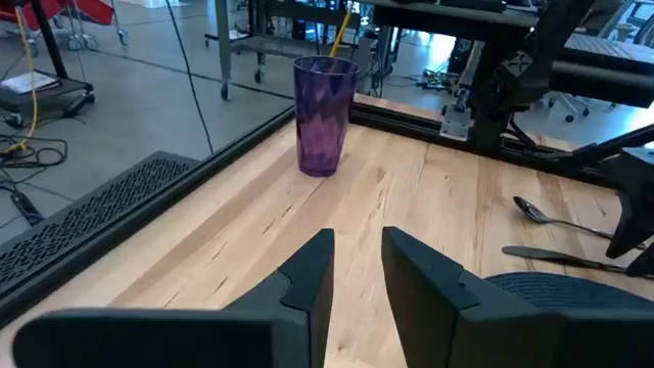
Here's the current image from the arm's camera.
[request] If you measured the cup with a tape, what would you get along its longest side? A rough figure will do.
[reply] I'd put the cup at 17cm.
[request] I'd like to know which is nearer the camera: the spoon or the black grille at (46, 244).
[reply] That's the spoon.
[request] Does the cup stretch wider than 4.8cm? (Y/N)
[reply] Y
[request] Estimate the camera's range to the cup. A rough figure will do.
[reply] 41cm from the camera.
